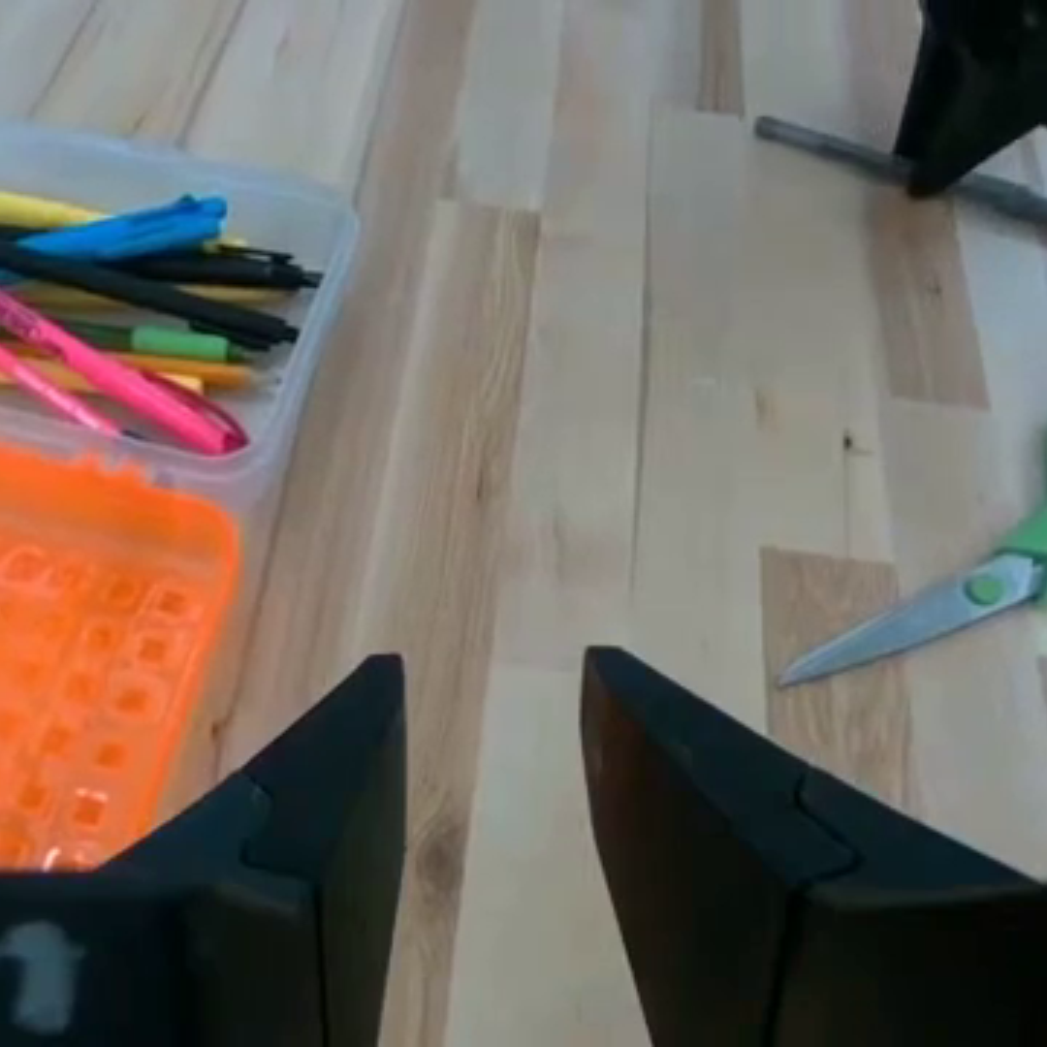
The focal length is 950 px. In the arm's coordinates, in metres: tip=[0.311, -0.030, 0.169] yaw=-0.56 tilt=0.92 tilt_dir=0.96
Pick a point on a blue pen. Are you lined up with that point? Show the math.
Blue pen: pixel (170, 228)
Spot straight below the gripper: (418, 949)
Gap right in the image: about -0.095 m
Gap up in the image: about 0.239 m
Image right, in the arm's axes = (cos(yaw), sin(yaw)) = (cos(-0.56), sin(-0.56)) = (0.847, -0.531)
Image up, in the arm's axes = (-sin(yaw), cos(yaw)) = (0.531, 0.847)
Move = gap right * image right + gap up * image up = -0.095 * (0.847, -0.531) + 0.239 * (0.531, 0.847) = (0.046, 0.253) m
Target = tip + move = (0.311, -0.030) + (0.046, 0.253) = (0.357, 0.223) m
Length of the move = sqrt(0.046^2 + 0.253^2) = 0.257 m
Lined up (within 0.02 m)? 0.257 >= 0.02, so no
